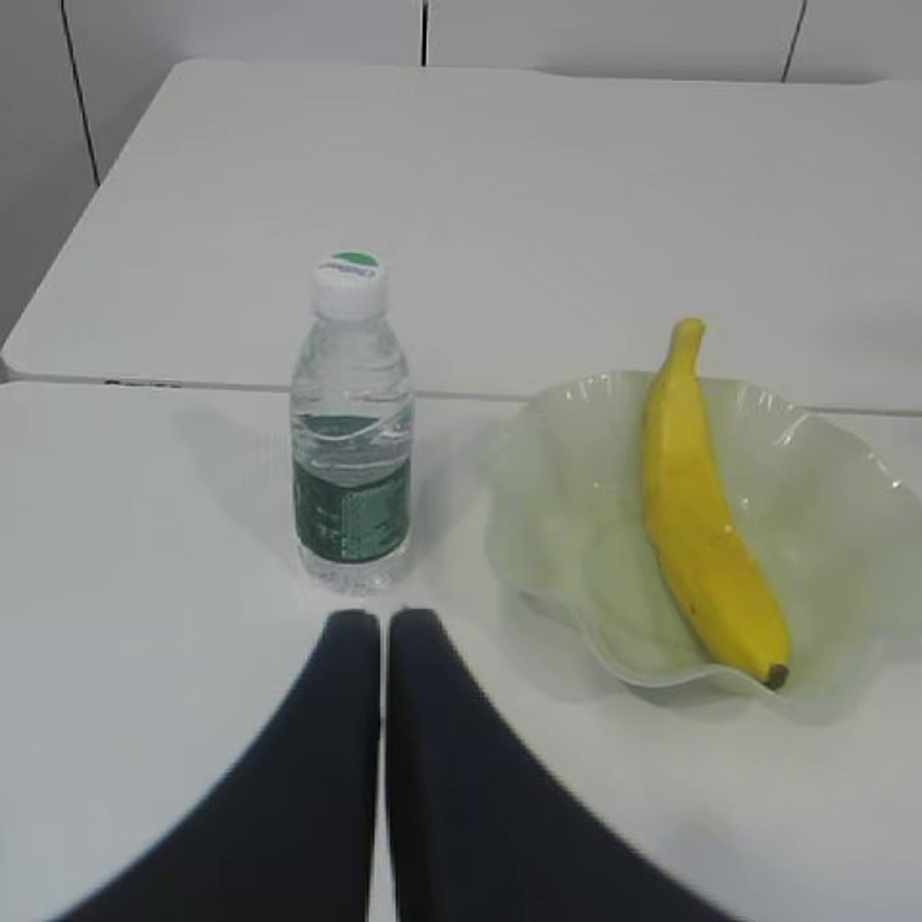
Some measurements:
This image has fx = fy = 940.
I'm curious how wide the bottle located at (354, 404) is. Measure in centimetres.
Just about 5.4 centimetres.
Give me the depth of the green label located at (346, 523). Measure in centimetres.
Looks like 43.8 centimetres.
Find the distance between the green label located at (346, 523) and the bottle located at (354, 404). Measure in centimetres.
Roughly 6.3 centimetres in a straight line.
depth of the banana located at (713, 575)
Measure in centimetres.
Its depth is about 44.2 centimetres.
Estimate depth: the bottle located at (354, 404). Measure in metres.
0.407 metres from the camera.
